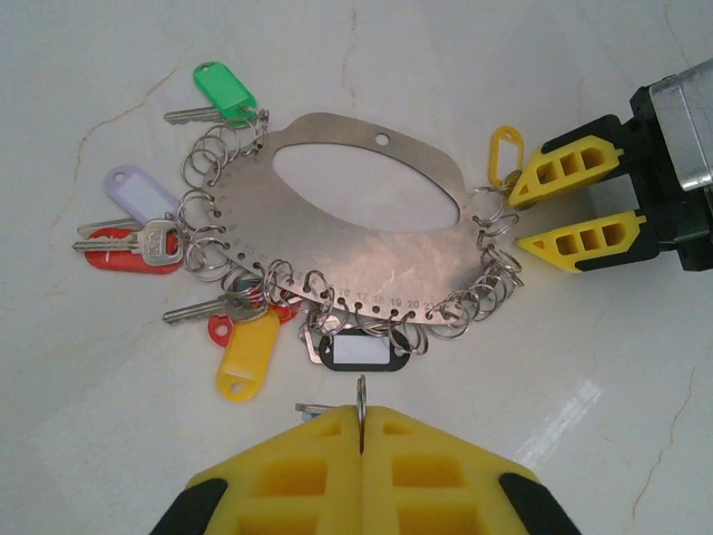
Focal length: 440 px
Query: Please check if the yellow tag at (251, 344)'s width goes beyond 0.9 cm.
Result: yes
Query: Determine whether the black-framed label at (352, 350) is narrower than 3 cm.
Result: yes
Query: What depth does the camera see the black-framed label at (352, 350) at? In centimeters, please.
Result: Looks like 22.4 cm.
Query: please estimate depth for the yellow tag at (251, 344)
In centimeters, please.
Result: About 21.5 cm from the camera.
Query: 0.93 cm of clearance, enough for the green tag at (218, 84)?
Result: no
Query: From the image, estimate how long the yellow tag at (251, 344) really is. In centimeters, please.
Result: 4.1 cm, roughly.
Query: Which of these two is further from the camera: the red tag at (117, 261), the green tag at (218, 84)?
Result: The green tag, I'd say.
